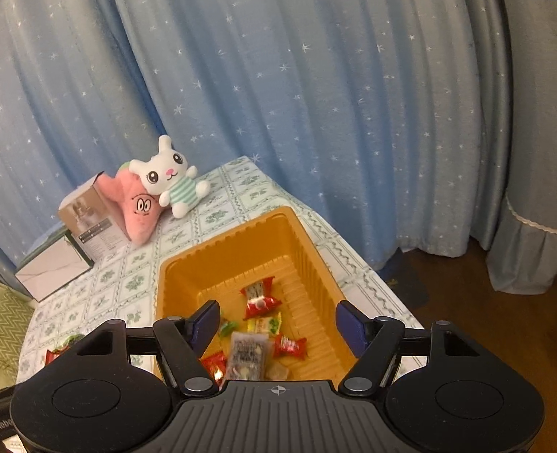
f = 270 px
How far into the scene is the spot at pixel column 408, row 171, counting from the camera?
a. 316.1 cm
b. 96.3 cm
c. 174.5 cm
b. 96.3 cm

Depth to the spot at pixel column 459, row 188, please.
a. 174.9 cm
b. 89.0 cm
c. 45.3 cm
b. 89.0 cm

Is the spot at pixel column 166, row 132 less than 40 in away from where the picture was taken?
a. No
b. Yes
b. Yes

